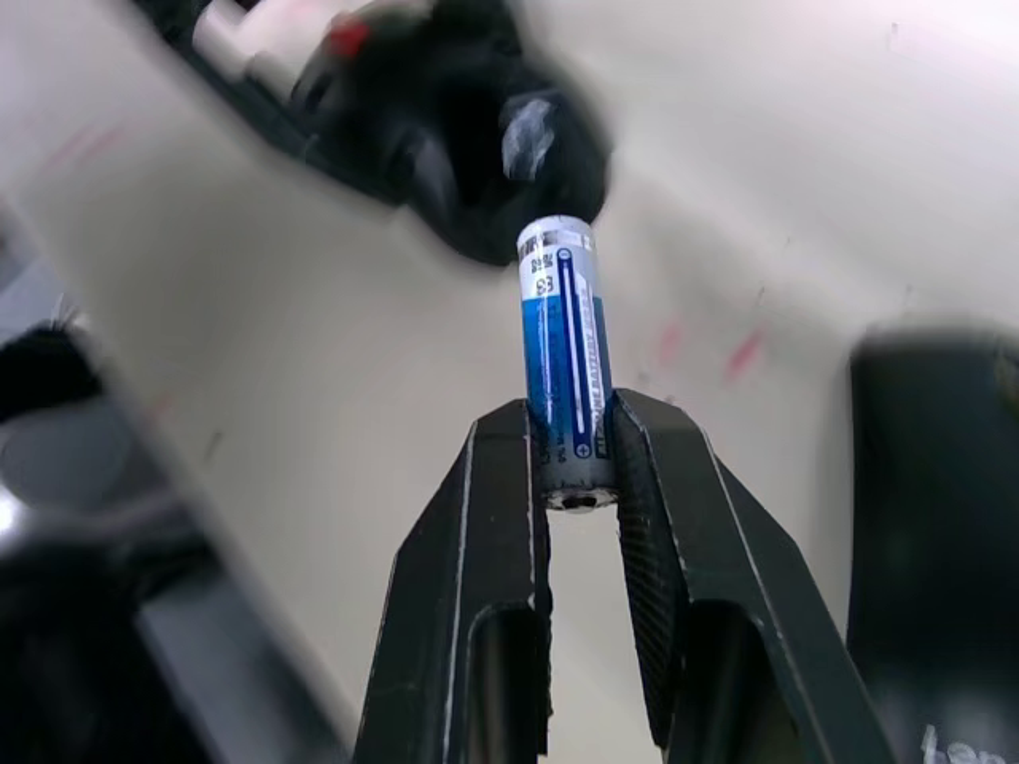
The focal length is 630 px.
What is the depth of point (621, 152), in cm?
18.3
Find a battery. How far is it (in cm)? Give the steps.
Location: (566, 358)
Endpoints: (524, 364), (607, 359)
Apparent size = √((607 − 524)² + (364 − 359)²) = 83 px
True size ≈ 1.3 cm
Depth = focal length × true size ÷ apparent size = 630 × 1.3 ÷ 83 = 9.9 cm
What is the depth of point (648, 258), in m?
0.17
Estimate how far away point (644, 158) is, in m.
0.18
